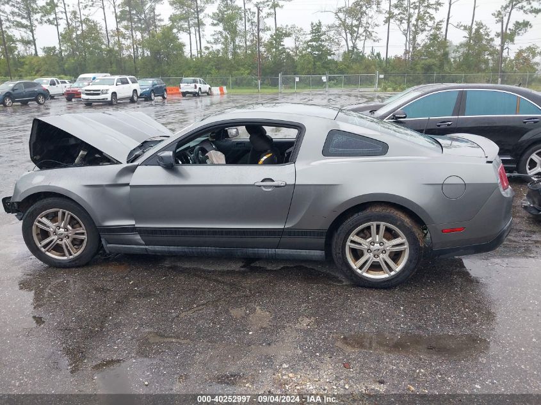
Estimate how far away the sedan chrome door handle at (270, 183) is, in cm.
383.8
